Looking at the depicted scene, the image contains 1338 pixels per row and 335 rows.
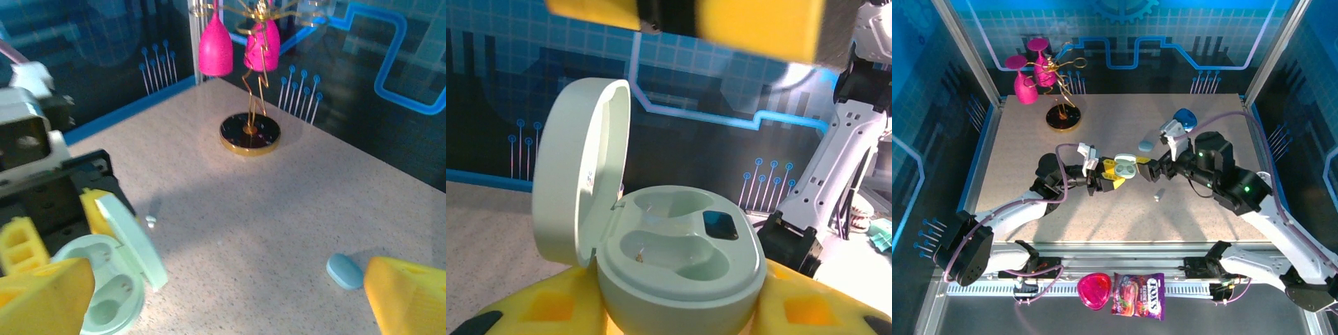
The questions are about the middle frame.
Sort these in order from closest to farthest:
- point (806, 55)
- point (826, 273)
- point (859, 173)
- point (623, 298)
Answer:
point (623, 298), point (806, 55), point (826, 273), point (859, 173)

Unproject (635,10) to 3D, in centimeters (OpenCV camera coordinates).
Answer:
(-2.0, -9.3, 19.0)

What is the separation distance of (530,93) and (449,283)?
0.39 metres

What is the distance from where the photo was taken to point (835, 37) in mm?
104

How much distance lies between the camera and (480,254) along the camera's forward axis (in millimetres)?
496

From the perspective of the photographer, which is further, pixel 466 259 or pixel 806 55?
pixel 466 259

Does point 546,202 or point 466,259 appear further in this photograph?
point 466,259

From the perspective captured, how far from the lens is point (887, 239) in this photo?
0.70 meters

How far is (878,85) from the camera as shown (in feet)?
1.38

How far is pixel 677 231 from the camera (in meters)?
0.08

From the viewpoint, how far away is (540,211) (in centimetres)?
6.5

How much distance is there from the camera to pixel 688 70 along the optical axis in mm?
659

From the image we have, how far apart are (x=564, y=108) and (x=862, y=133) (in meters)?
0.44

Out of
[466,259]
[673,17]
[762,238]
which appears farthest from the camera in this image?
[466,259]

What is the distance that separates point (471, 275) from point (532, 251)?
89 mm

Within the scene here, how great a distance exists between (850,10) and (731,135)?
0.61m

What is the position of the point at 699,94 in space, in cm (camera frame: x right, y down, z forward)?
(6.5, -15.5, 67.7)

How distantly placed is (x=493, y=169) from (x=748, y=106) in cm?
59.3

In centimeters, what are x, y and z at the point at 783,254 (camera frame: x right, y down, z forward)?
(14.3, 10.8, 39.9)

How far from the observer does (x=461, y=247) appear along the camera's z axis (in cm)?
50.3

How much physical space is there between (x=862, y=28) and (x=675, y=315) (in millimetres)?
385

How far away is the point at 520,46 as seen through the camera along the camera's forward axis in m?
0.64

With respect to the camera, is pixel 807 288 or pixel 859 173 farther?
pixel 859 173
